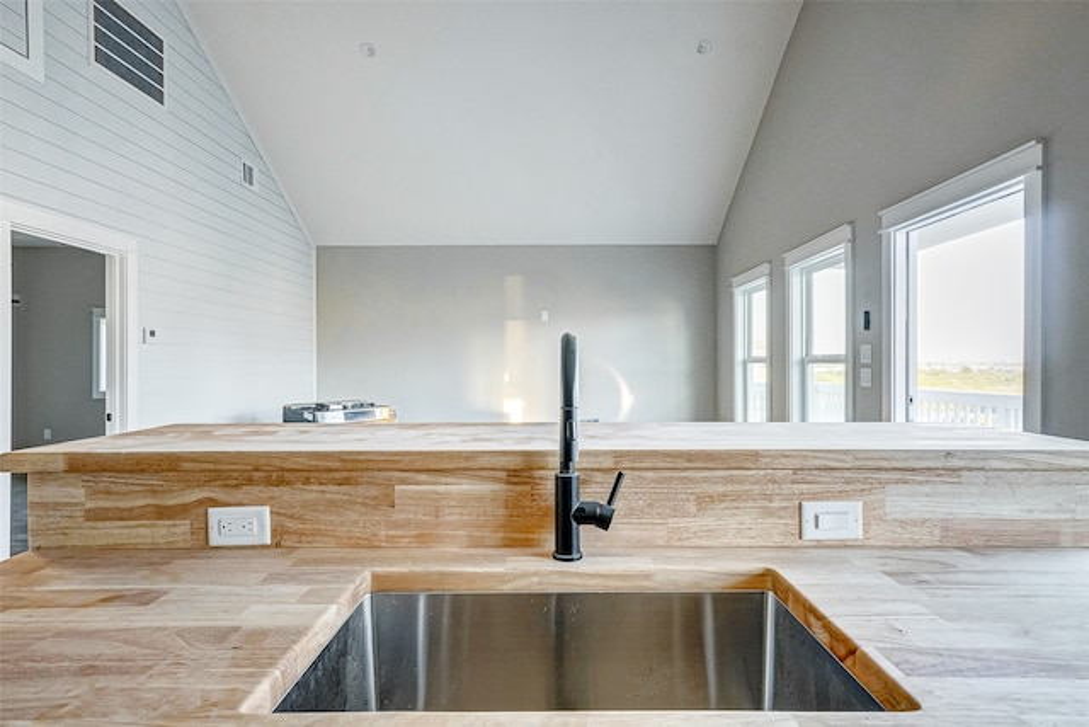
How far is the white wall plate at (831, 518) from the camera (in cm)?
101.0
